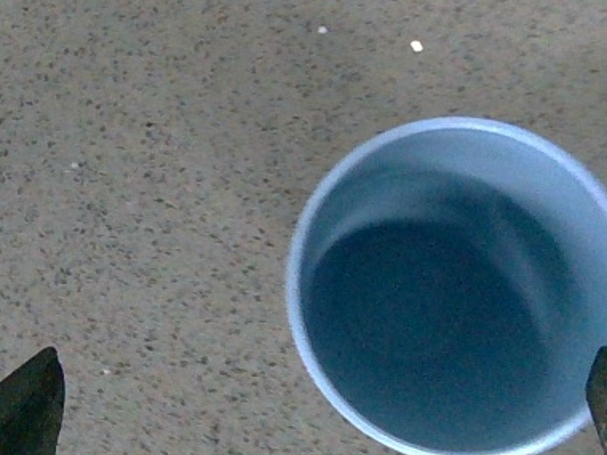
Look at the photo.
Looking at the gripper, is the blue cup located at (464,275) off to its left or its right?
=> right
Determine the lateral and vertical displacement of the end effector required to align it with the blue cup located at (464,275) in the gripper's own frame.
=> Right 6.7 cm; down 6.1 cm
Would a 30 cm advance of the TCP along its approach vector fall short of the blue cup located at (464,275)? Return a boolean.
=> False
